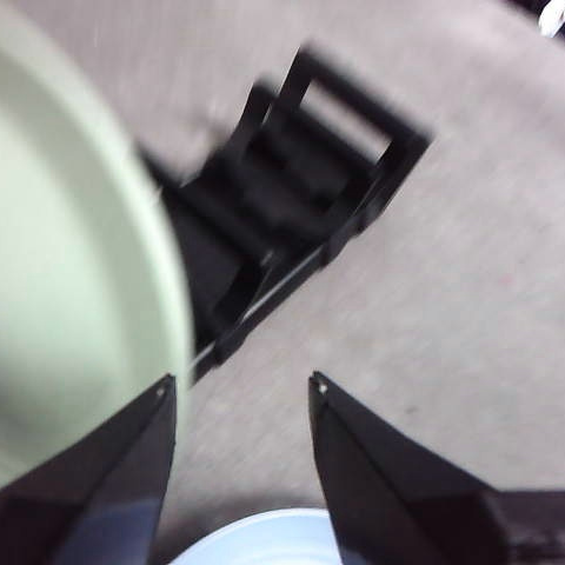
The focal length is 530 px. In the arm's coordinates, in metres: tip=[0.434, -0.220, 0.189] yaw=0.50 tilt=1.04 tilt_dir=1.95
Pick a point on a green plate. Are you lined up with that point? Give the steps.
Green plate: at (0, 260)
Where the gripper would land if lowered vertically: (173, 550)
Offset right in the image ≈ -0.085 m
Offset up in the image ≈ 0.075 m
Image right, in the arm's axes = (cos(yaw), sin(yaw)) = (cos(0.50), sin(0.50)) = (0.878, 0.479)
Image up, in the arm's axes = (-sin(yaw), cos(yaw)) = (-0.479, 0.878)
Move = offset right × image right + offset up × image up = -0.085 × (0.878, 0.479) + 0.075 × (-0.479, 0.878) = (-0.111, 0.025) m
New position = tip + move = (0.434, -0.220) + (-0.111, 0.025) = (0.323, -0.195) m
Length of the move = √((-0.111)² + 0.025²) = 0.114 m
Lined up (within 0.02 m)? 0.114 ≥ 0.02, so no
